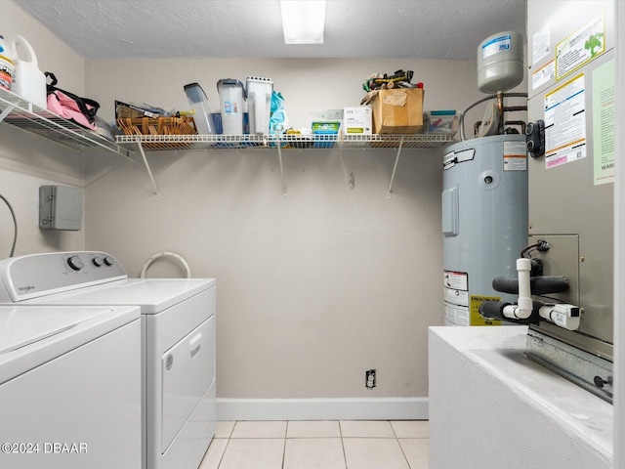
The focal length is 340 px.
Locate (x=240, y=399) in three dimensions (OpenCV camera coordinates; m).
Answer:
(-0.49, 1.13, 2.31)

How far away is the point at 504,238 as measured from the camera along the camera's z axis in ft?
5.72

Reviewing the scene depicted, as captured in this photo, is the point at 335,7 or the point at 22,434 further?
the point at 335,7

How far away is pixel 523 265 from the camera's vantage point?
2.83ft

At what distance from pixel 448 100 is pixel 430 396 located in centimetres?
199

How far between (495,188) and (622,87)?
4.87 ft

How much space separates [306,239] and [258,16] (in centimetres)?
138

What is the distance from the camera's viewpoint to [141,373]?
4.12ft

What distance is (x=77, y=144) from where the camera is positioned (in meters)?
2.22

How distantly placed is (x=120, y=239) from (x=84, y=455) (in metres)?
1.73

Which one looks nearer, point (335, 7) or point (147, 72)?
point (335, 7)

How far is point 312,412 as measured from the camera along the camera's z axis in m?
2.29

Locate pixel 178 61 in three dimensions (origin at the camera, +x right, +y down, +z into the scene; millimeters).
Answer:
(-938, -1211, 2365)

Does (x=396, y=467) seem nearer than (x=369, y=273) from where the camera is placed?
Yes

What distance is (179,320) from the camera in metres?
1.53

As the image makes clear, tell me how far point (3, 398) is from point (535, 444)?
105 cm

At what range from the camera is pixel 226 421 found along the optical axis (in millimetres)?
2275

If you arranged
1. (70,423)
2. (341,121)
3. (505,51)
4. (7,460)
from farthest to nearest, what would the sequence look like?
(341,121) > (505,51) > (70,423) > (7,460)

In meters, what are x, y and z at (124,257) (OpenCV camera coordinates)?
(-1.30, 0.16, 2.34)

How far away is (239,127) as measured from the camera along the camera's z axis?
6.63 ft

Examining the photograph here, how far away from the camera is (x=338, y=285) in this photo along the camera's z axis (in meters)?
2.36

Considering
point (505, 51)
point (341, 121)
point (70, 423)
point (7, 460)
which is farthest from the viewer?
point (341, 121)

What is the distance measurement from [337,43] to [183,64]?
3.55 feet
